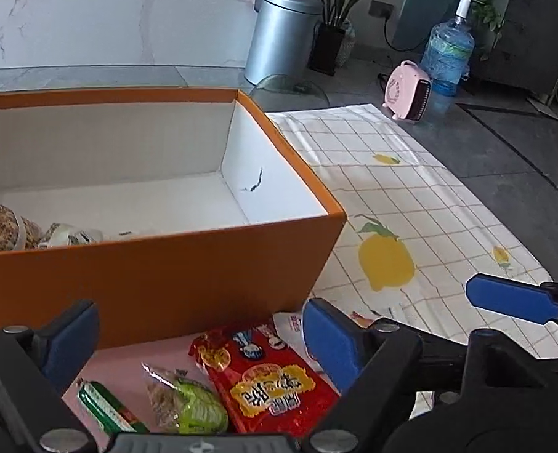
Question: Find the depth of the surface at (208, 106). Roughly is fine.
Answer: That's 47 cm.

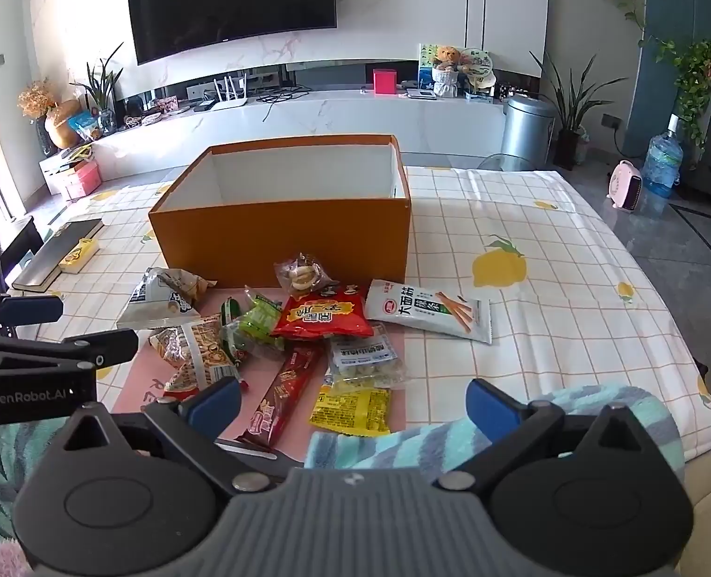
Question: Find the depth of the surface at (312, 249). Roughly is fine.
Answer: That's 37 cm.

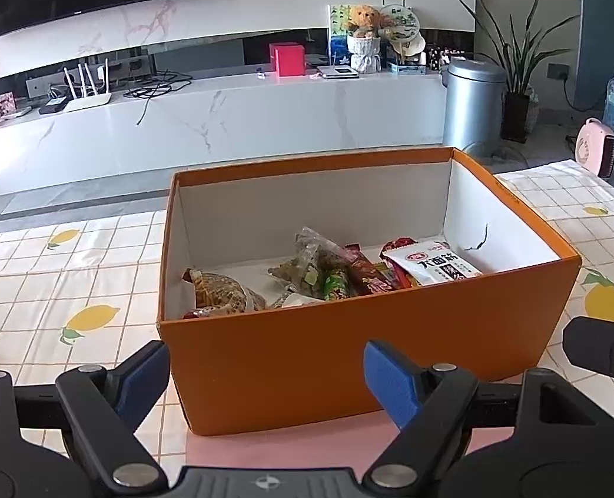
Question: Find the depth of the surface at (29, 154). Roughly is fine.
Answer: That's 150 cm.

